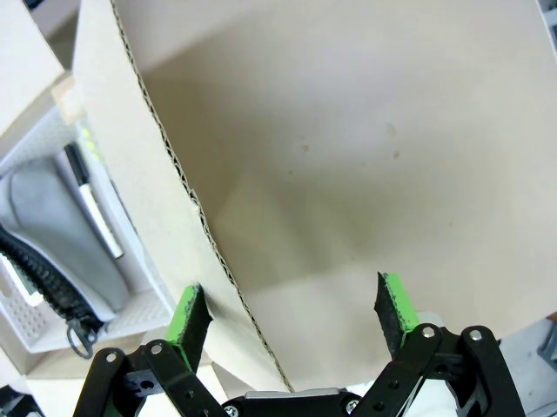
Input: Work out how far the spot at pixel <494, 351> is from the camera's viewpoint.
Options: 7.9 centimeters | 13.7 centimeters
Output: 7.9 centimeters
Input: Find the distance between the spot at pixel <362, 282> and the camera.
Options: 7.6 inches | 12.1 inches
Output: 12.1 inches
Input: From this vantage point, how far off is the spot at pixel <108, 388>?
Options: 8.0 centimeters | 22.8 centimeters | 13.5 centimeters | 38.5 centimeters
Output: 8.0 centimeters
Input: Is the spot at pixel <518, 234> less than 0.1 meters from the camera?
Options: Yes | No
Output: No
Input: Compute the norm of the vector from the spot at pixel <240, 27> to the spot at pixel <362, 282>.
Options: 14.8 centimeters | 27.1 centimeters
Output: 27.1 centimeters
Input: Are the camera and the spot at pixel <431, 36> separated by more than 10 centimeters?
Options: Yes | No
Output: Yes
